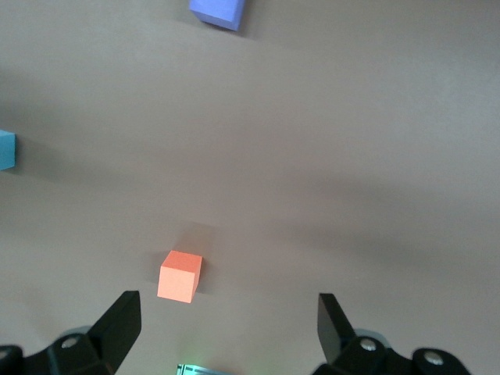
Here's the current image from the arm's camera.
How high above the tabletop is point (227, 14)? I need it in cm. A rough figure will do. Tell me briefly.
Measured up from the tabletop, point (227, 14) is at 6 cm.

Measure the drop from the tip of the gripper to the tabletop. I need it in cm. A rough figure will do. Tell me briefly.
The tool tip's height over the tabletop is 36 cm.

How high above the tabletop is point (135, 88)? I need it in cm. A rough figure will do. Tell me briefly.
Point (135, 88) is 0 cm above the tabletop.

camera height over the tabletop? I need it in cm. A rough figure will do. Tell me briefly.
The lens's height over the tabletop is 50 cm.

